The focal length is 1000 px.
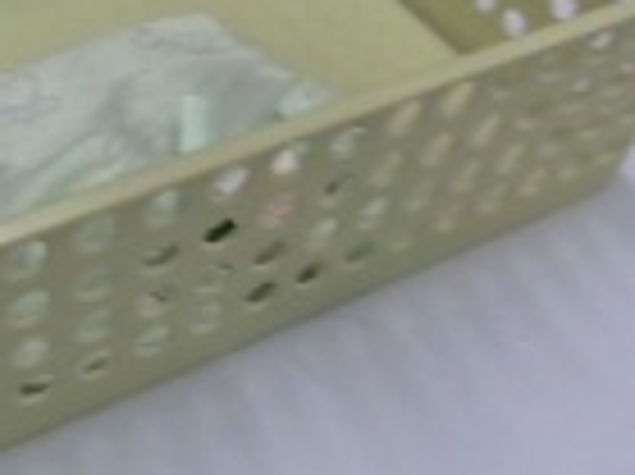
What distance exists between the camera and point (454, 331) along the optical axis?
0.275 meters

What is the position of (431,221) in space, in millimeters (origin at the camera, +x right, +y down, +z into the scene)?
(29, -4, 267)

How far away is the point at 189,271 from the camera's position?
0.216 m

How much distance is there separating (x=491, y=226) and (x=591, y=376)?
0.051 metres

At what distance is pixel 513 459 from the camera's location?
0.249 metres

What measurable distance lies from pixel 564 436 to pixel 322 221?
8.3 cm

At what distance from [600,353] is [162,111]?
0.137m

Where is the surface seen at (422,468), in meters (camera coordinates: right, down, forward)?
(0.025, 0.056, 0.243)

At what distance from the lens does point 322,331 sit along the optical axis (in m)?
0.268

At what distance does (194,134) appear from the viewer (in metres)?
0.271

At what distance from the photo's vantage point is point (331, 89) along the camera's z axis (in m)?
0.335

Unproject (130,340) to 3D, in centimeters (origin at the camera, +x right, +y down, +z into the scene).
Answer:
(-4.3, 2.3, 22.2)

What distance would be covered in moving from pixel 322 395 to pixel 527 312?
0.217 ft

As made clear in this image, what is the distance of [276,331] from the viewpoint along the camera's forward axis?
0.262 m

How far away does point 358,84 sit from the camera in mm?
340

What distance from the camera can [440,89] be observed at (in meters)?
0.214
